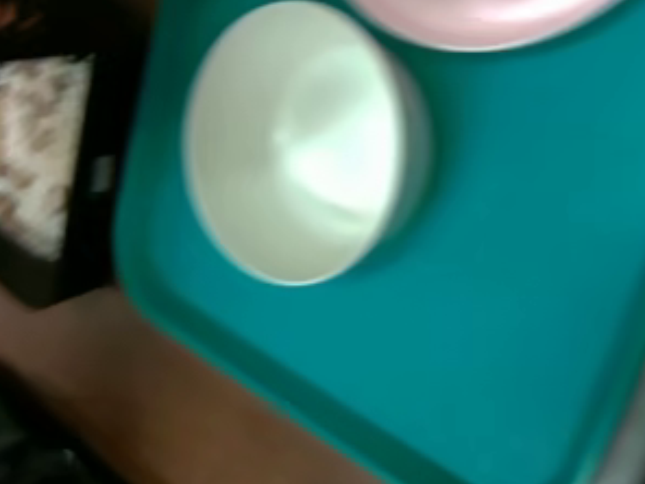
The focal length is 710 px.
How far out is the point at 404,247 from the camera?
32.7cm

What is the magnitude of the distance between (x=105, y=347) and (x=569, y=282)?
1.063 feet

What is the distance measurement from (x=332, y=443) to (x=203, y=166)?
146 mm

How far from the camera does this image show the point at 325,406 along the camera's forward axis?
1.184 ft

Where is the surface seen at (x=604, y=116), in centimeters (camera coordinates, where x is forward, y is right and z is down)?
(26.2, 11.0, -4.9)

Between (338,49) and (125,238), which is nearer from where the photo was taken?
(338,49)

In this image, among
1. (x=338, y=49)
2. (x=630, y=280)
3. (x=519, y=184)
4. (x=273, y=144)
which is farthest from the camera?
(x=273, y=144)

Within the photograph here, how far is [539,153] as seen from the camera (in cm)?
28.0

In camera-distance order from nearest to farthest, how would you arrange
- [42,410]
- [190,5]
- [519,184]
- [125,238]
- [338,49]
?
[519,184]
[338,49]
[190,5]
[125,238]
[42,410]

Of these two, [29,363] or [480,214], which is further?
[29,363]

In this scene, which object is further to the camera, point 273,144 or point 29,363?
point 29,363

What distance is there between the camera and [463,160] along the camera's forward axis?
0.303 m

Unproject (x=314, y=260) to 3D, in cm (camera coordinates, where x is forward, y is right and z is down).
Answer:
(32.3, -0.2, 0.8)

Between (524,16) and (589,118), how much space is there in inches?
1.88

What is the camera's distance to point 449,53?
0.992 feet

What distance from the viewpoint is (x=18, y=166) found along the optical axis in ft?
1.695

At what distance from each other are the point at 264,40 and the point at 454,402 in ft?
0.596

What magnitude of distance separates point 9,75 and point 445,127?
0.341m

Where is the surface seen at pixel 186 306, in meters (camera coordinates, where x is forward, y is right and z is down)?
(0.426, -0.077, 0.037)

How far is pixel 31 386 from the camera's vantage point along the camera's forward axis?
54.9 centimetres

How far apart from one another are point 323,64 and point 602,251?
15.2 cm

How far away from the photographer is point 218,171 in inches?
13.45

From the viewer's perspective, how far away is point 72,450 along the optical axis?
505 mm
